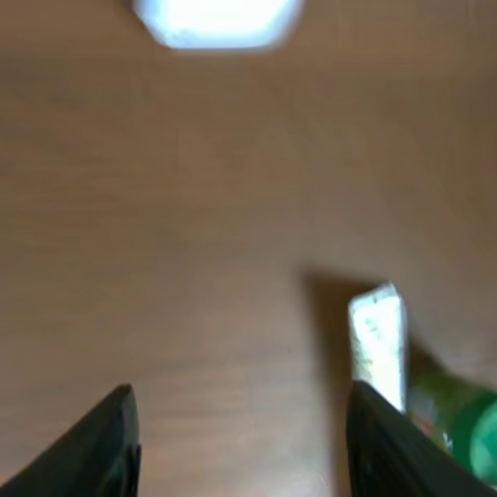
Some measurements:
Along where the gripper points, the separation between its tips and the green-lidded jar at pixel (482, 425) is 0.153 m.
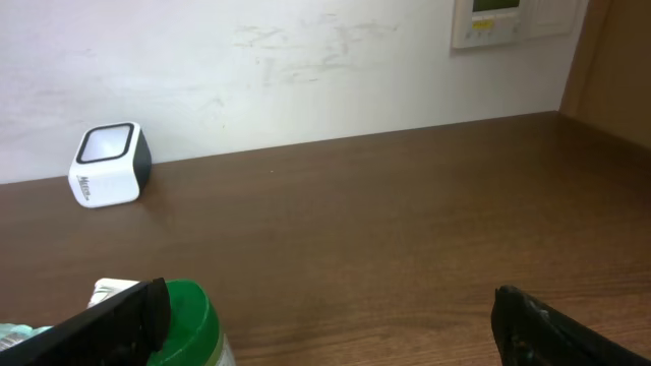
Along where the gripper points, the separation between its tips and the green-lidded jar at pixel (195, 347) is 0.060 m.
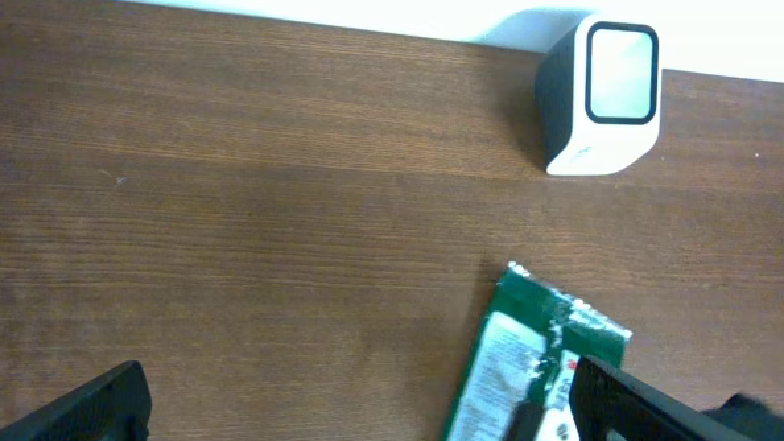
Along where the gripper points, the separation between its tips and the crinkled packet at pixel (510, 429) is 0.172 m.
